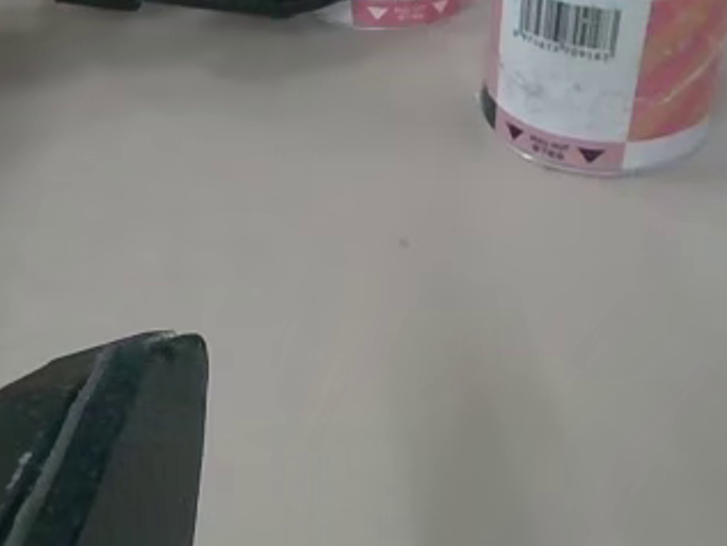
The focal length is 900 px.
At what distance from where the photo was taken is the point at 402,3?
0.305m

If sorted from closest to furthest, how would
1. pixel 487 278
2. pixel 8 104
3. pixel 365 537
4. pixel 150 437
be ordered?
pixel 150 437, pixel 365 537, pixel 487 278, pixel 8 104

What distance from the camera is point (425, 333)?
201 millimetres

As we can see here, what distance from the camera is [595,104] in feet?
0.765

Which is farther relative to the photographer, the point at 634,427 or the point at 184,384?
the point at 634,427

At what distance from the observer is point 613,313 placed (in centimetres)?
20.3

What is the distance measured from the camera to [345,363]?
195 millimetres

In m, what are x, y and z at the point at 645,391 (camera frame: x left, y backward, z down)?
(-0.059, -0.185, 0.025)

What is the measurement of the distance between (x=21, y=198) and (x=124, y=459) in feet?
0.624

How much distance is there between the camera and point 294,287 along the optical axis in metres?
0.214

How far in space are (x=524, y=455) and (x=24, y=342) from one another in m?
0.112

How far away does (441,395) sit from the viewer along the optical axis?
0.187 metres

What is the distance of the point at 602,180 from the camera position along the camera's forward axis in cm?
24.3

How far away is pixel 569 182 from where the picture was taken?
0.243 m

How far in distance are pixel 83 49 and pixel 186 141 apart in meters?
0.071

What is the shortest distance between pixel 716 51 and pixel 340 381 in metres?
0.135

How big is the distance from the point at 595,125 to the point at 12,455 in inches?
7.75

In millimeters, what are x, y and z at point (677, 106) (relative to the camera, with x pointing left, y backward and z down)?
(-84, -235, -44)

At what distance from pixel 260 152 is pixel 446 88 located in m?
0.065

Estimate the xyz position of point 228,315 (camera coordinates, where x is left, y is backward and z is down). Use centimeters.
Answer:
(3.1, -20.8, 1.0)

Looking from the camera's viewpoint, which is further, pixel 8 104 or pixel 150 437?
pixel 8 104

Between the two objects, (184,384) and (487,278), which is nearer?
(184,384)

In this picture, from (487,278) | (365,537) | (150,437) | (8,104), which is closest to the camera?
(150,437)
